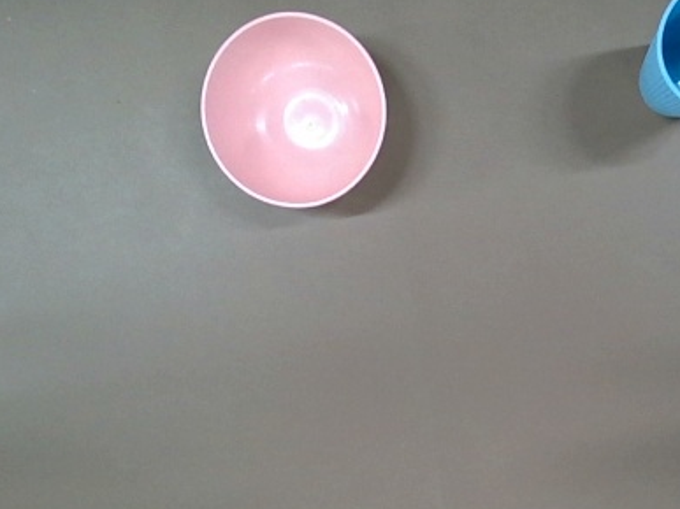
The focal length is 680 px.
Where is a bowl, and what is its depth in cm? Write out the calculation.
Position in the image: (294, 93)
Opposite edges: (293, 13), (293, 206)
Apparent size = 206 - 13 = 193 px
True size: about 13.5 cm
Distance = focal length * true size / apparent size = 680 * 13.5 / 193 = 47.6 cm
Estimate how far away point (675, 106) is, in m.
0.46
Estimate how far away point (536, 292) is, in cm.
55.4
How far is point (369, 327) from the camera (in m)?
0.57
